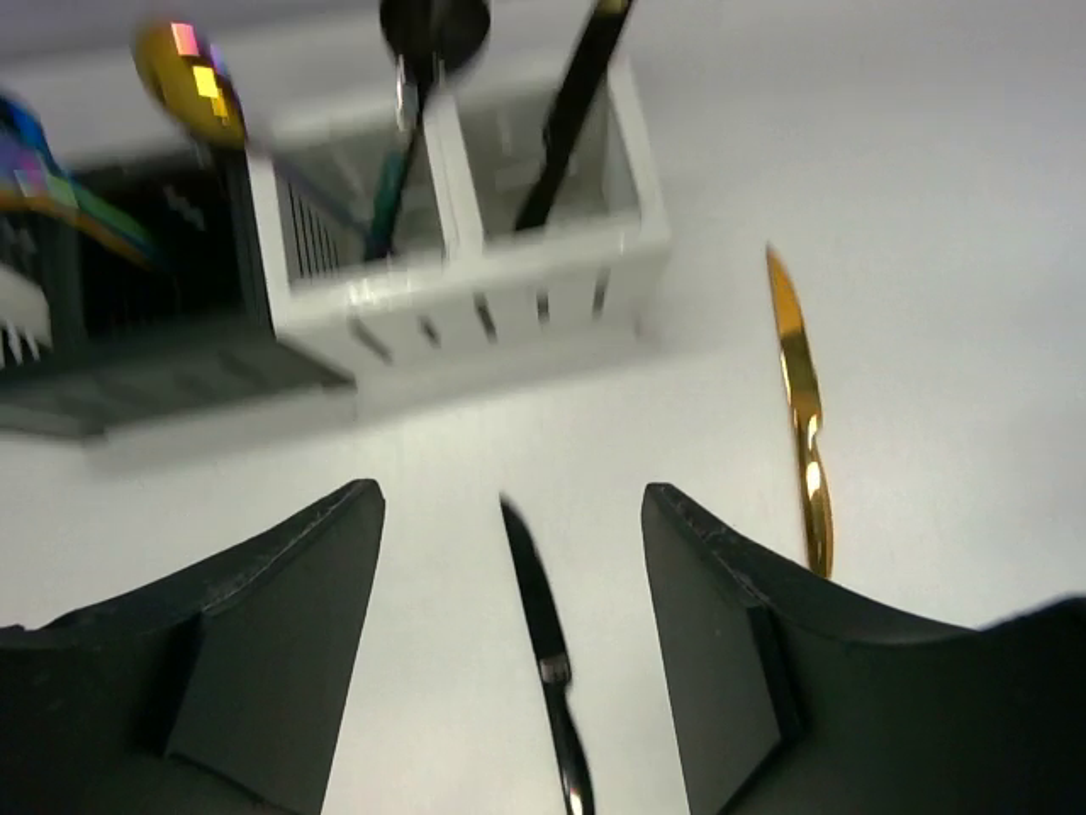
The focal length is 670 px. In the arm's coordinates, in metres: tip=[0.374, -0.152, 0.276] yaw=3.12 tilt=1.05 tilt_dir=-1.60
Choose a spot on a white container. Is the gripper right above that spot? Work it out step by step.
White container: pixel (465, 289)
Spot straight below the gripper: (529, 514)
Error right in the image ≈ -0.027 m
Error up in the image ≈ 0.099 m
Image right, in the arm's axes = (cos(yaw), sin(yaw)) = (cos(3.12), sin(3.12)) = (-1.000, 0.022)
Image up, in the arm's axes = (-sin(yaw), cos(yaw)) = (-0.022, -1.000)
Move = error right × image right + error up × image up = -0.027 × (-1.000, 0.022) + 0.099 × (-0.022, -1.000) = (0.025, -0.100) m
Target = tip + move = (0.374, -0.152) + (0.025, -0.100) = (0.399, -0.252) m
Length of the move = √(0.025² + (-0.100)²) = 0.103 m
Lined up (within 0.02 m)? 0.103 ≥ 0.02, so no
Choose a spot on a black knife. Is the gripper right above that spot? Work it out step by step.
Black knife: pixel (545, 629)
Spot straight below the gripper: (529, 514)
Error right in the image ≈ 0.010 m
Error up in the image ≈ -0.068 m
Image right, in the arm's axes = (cos(yaw), sin(yaw)) = (cos(3.12), sin(3.12)) = (-1.000, 0.022)
Image up, in the arm's axes = (-sin(yaw), cos(yaw)) = (-0.022, -1.000)
Move = error right × image right + error up × image up = 0.010 × (-1.000, 0.022) + (-0.068) × (-0.022, -1.000) = (-0.009, 0.068) m
Target = tip + move = (0.374, -0.152) + (-0.009, 0.068) = (0.365, -0.084) m
Length of the move = √((-0.009)² + 0.068²) = 0.069 m
Lined up (within 0.02 m)? 0.069 ≥ 0.02, so no
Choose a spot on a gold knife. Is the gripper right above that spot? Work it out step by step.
Gold knife: pixel (801, 382)
Spot straight below the gripper: (529, 514)
Error right in the image ≈ 0.170 m
Error up in the image ≈ 0.081 m
Image right, in the arm's axes = (cos(yaw), sin(yaw)) = (cos(3.12), sin(3.12)) = (-1.000, 0.022)
Image up, in the arm's axes = (-sin(yaw), cos(yaw)) = (-0.022, -1.000)
Move = error right × image right + error up × image up = 0.170 × (-1.000, 0.022) + 0.081 × (-0.022, -1.000) = (-0.172, -0.077) m
Target = tip + move = (0.374, -0.152) + (-0.172, -0.077) = (0.202, -0.229) m
Length of the move = √((-0.172)² + (-0.077)²) = 0.188 m
Lined up (within 0.02 m)? 0.188 ≥ 0.02, so no
